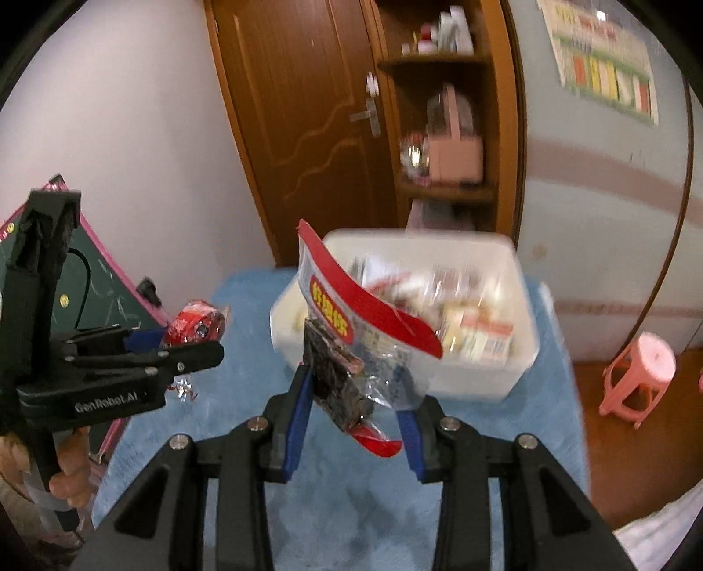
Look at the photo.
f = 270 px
Comparing point 309,123 with point 561,258, the nearer to the camera is point 561,258.
Point 223,201 lies at roughly 1248 mm from the camera.
Point 148,377 has a depth from the camera of 95 mm.
Of point 290,429 and point 150,178, the more remote from the camera is point 150,178.
Point 294,176 sits 1359 mm from the camera.
The distance from point 309,123 to point 150,178 is 809 mm.
